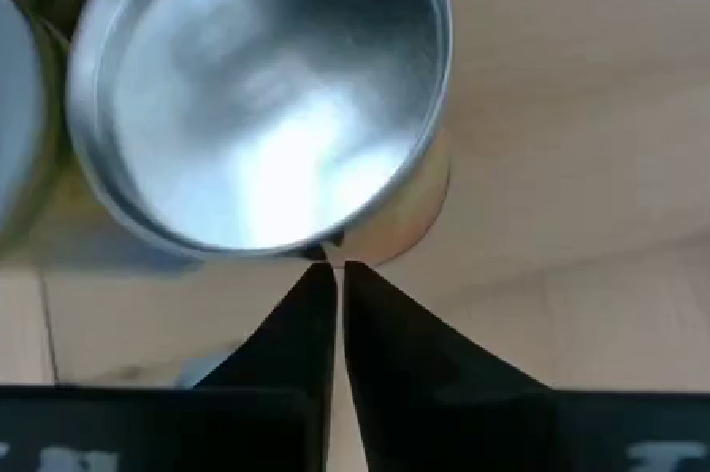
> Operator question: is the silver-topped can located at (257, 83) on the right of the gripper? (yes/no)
No.
